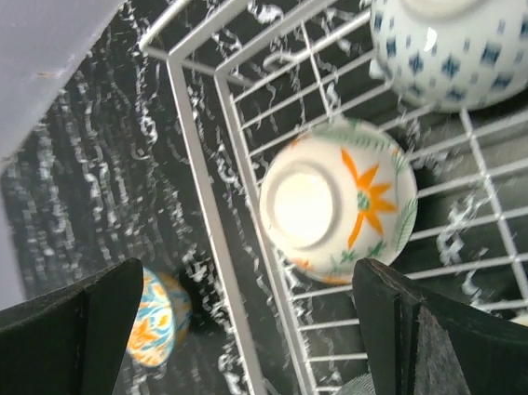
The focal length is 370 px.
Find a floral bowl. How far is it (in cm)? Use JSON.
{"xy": [338, 204], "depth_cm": 22.2}
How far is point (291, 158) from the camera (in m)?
0.241
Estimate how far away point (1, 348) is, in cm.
6.7
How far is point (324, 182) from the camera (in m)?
0.222
